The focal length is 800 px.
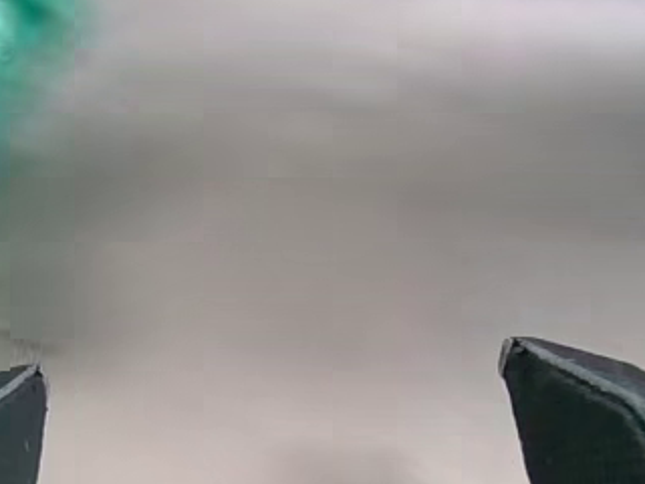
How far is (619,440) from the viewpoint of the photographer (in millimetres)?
76

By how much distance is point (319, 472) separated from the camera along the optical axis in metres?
0.11

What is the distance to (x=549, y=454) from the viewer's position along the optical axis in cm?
9.1

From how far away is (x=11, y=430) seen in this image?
3.18 inches

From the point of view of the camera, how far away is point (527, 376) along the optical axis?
0.10m

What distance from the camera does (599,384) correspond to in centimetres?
8.3

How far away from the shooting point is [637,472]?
0.07 meters

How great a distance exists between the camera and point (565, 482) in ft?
0.28
